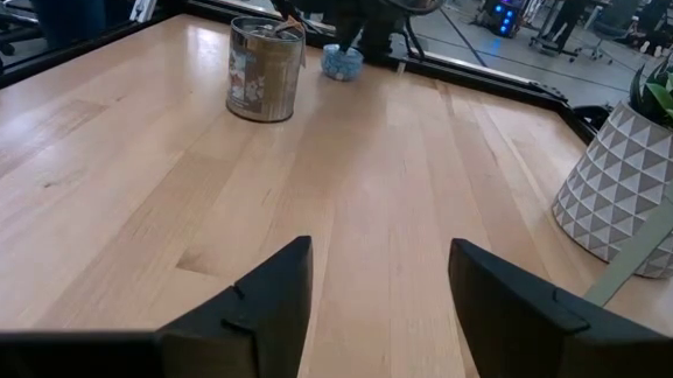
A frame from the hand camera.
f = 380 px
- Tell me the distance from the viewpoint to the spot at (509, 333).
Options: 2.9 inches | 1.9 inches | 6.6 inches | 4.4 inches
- 2.9 inches
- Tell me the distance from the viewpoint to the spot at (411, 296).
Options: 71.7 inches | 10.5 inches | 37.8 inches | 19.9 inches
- 10.5 inches
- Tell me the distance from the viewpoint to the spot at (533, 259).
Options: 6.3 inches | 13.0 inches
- 13.0 inches
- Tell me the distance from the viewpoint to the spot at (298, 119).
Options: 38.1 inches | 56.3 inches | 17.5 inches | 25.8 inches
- 17.5 inches
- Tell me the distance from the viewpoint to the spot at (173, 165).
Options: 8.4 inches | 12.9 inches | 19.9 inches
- 12.9 inches
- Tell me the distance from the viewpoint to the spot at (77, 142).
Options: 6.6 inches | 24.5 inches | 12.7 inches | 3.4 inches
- 12.7 inches
